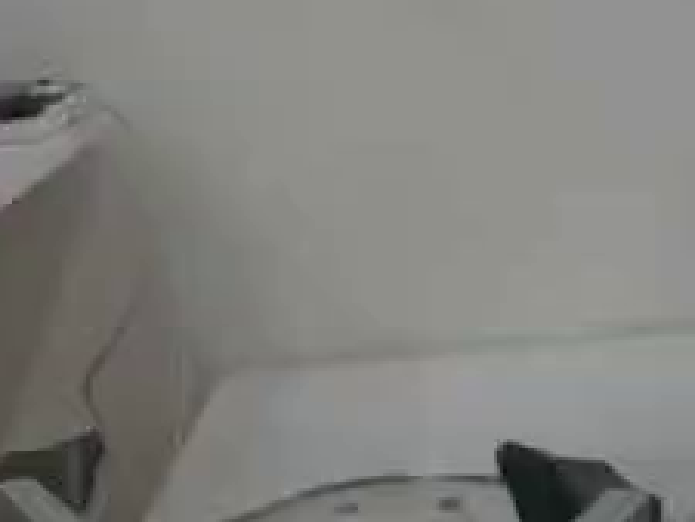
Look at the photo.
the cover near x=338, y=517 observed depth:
0.56 meters
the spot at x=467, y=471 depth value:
0.59 meters
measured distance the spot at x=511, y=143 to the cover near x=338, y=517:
0.28 meters
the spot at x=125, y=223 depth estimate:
0.75 meters
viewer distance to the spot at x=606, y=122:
0.69 meters
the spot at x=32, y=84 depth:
0.70 meters
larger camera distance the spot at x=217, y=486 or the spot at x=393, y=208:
the spot at x=393, y=208
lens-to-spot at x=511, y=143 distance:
0.70 meters
